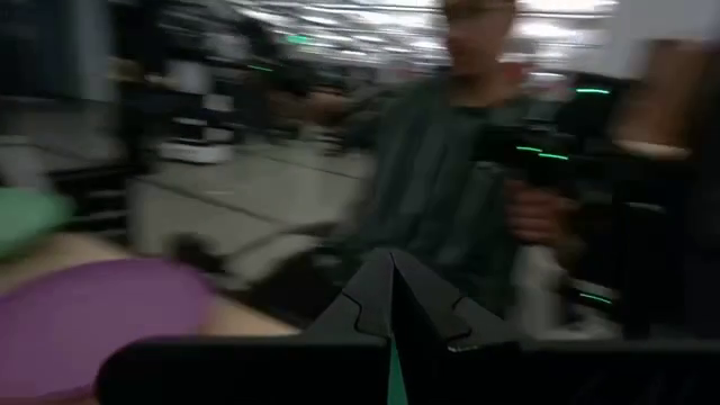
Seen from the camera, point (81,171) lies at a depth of 28.3 in.
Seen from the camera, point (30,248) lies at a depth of 18.4 in.
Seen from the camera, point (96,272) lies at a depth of 17.1 in.
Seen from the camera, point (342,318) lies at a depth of 2.5 in.
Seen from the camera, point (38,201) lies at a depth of 20.5 in.
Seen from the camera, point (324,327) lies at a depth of 2.4 in.
